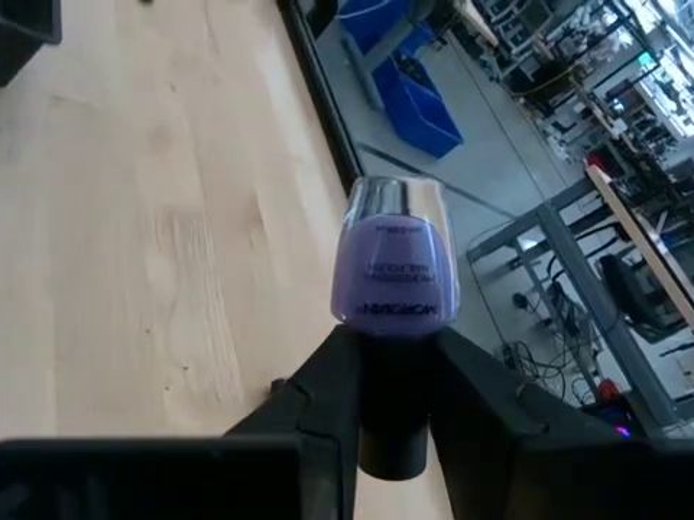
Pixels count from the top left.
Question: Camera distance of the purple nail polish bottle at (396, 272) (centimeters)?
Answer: 8.8 cm

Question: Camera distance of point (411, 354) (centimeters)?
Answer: 8.9 cm

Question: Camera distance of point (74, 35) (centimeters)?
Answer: 31.2 cm

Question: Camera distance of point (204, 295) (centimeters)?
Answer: 27.6 cm

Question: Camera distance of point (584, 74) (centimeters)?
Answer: 497.7 cm

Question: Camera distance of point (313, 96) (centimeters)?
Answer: 50.6 cm

